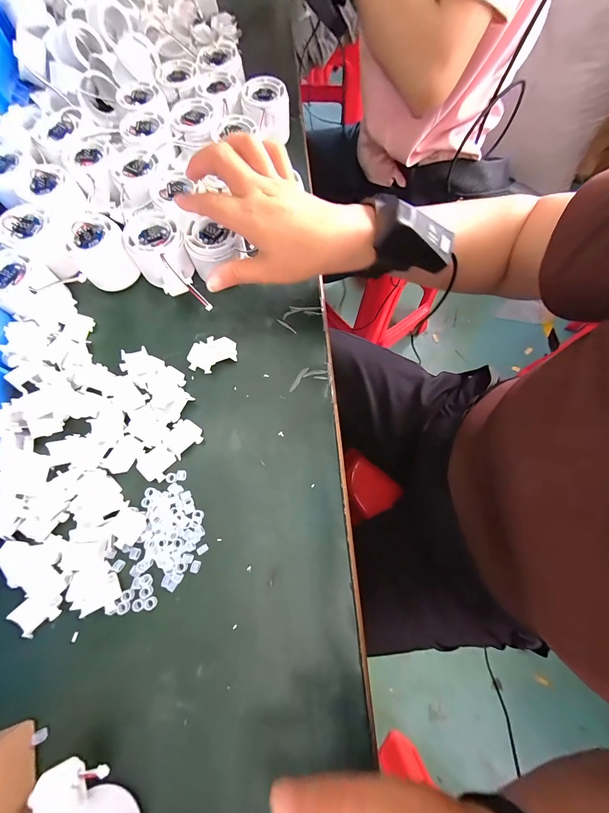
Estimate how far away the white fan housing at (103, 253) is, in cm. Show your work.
Edge pixels: (84, 214), (119, 292)
True size ≈ 9.0 cm
Apparent size = √((119 − 84)² + (292 − 214)²) = 85 px
Focal length ≈ 300 px
Distance from the camera = focal length × true size / apparent size = 300 × 9.0 / 85 = 31.8 cm
